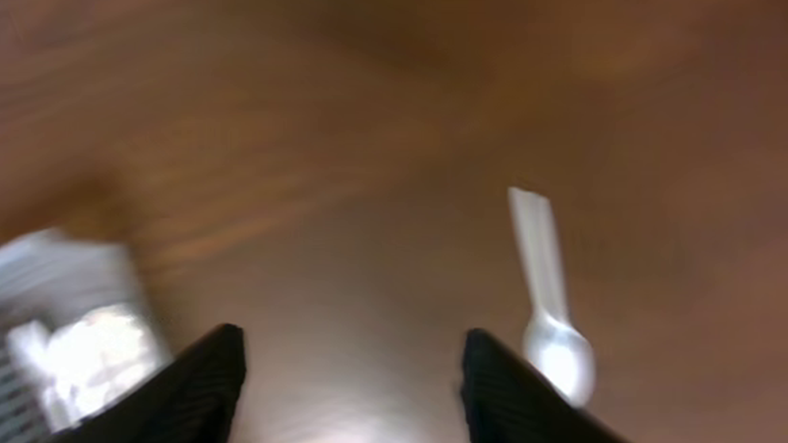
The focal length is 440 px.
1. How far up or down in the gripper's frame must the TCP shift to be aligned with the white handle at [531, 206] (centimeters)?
You'd move 8.4 cm down.
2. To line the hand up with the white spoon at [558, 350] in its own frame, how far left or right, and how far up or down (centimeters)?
It's 16.6 cm right and 18.5 cm down in the gripper's frame.
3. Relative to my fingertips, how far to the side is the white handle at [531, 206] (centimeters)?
Looks like 14.7 cm right.
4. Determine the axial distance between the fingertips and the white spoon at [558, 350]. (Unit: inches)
Approx. 7.9 in.
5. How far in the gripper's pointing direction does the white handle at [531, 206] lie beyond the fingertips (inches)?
I'd say 10.1 in.
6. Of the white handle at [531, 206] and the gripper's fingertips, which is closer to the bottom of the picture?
The gripper's fingertips are closer to the bottom edge than the white handle at [531, 206].
